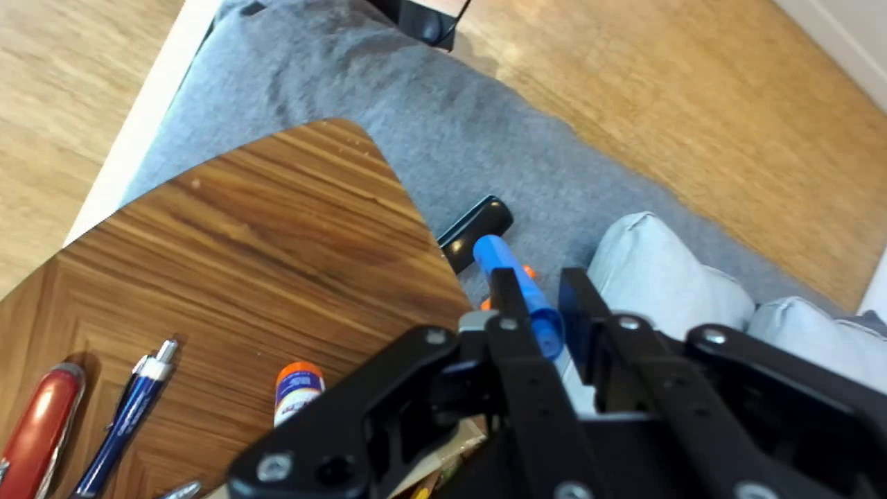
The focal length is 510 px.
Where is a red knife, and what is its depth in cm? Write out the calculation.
Position in the image: (35, 444)
Endpoints: (17, 424), (64, 440)
Size in pixels = sqrt((64 - 17)**2 + (440 - 424)**2) = 50 px
True size ~ 2.4 cm
Distance = focal length * true size / size in pixels = 510 * 2.4 / 50 = 24.5 cm
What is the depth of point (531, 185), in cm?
80.9
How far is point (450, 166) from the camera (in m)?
0.777
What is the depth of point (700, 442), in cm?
8.0
